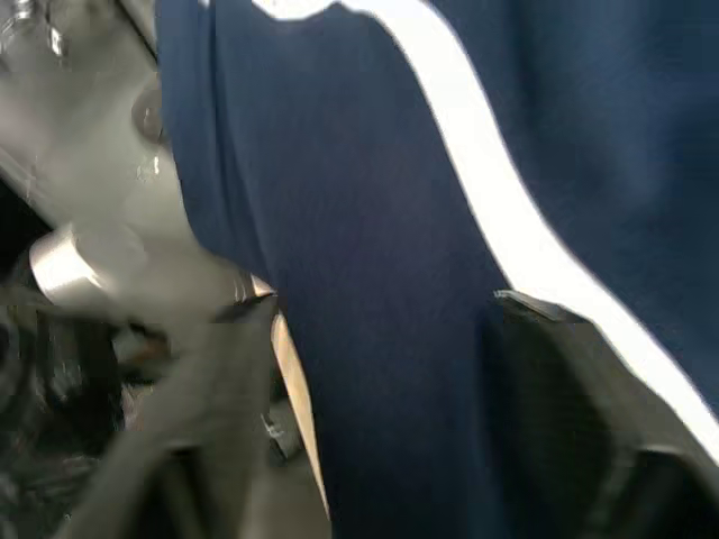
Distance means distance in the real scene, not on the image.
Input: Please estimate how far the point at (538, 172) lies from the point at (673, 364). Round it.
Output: 5 cm
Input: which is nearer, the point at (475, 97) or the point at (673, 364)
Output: The point at (673, 364)
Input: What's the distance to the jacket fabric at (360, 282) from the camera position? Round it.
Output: 10 cm
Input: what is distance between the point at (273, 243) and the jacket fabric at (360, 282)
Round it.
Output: 2 cm
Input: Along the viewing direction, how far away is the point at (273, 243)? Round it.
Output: 11 cm
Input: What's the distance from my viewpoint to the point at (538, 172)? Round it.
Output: 10 cm
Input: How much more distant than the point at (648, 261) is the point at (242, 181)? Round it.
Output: 2 cm
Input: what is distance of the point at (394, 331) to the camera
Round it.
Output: 10 cm
